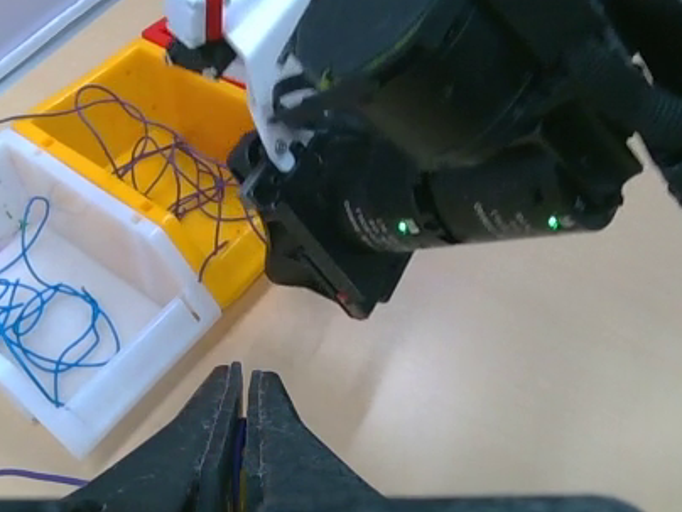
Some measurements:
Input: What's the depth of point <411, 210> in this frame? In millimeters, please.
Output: The camera is 256 millimeters from point <411, 210>.
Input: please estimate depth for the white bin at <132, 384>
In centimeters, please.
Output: Close to 35.8 centimeters.
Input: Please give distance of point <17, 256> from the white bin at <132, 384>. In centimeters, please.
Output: That's roughly 15.6 centimeters.
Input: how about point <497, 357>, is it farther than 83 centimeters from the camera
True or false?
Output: False.
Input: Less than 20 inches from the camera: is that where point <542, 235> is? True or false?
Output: True.
